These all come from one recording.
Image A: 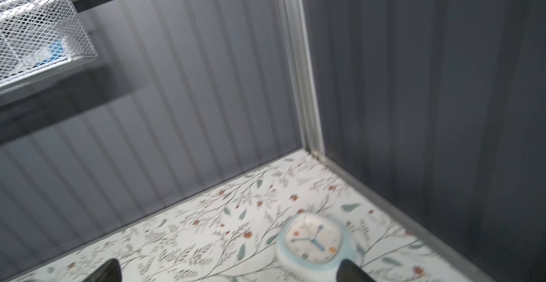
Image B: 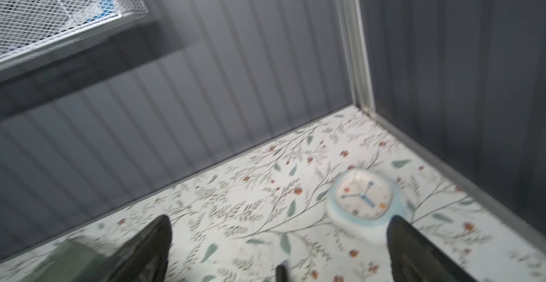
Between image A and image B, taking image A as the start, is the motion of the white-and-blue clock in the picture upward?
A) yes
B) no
A
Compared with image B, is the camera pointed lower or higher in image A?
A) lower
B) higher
B
